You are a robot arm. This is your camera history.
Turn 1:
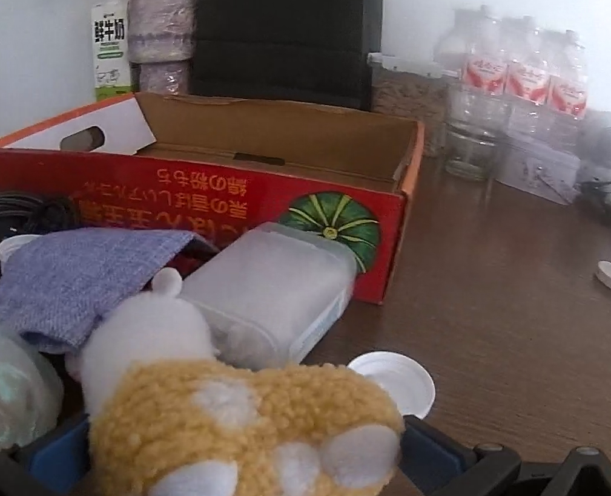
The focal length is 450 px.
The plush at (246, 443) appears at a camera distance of 10.0 cm.
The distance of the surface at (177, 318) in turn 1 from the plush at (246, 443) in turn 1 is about 5.6 cm.
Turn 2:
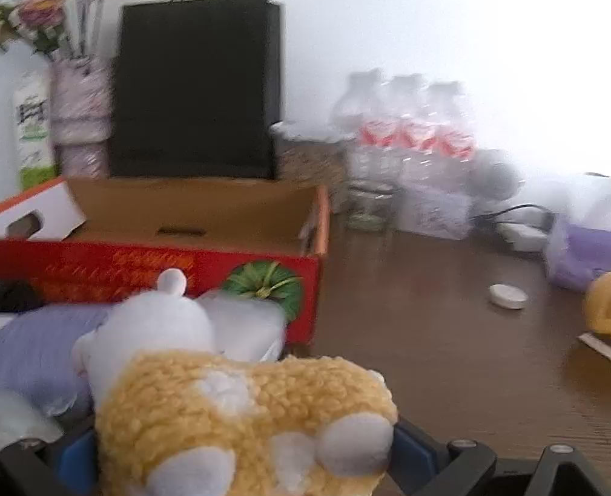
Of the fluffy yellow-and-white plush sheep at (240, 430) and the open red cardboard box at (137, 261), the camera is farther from the open red cardboard box.
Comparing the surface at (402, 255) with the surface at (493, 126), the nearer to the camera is the surface at (402, 255).
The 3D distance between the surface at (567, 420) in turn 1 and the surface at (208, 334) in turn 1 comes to 18.9 cm.
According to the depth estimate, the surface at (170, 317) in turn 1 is 14.1 cm from the camera.
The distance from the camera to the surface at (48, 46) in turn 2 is 61.5 cm.
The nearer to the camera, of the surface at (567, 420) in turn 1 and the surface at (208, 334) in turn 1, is the surface at (208, 334) in turn 1.
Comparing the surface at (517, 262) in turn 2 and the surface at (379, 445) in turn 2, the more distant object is the surface at (517, 262) in turn 2.
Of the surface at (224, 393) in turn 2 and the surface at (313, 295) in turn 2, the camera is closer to the surface at (224, 393) in turn 2.
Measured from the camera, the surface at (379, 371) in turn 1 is 20.0 cm away.
